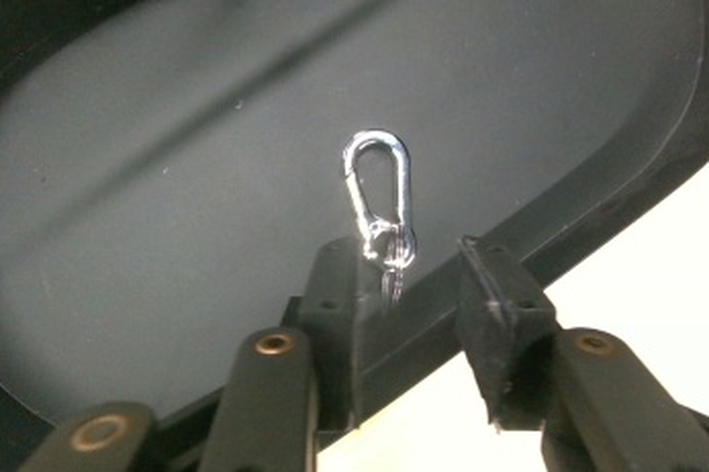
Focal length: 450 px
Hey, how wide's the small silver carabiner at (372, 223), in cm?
2.0 cm
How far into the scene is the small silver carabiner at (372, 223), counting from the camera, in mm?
155 mm
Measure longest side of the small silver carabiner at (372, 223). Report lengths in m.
0.047 m
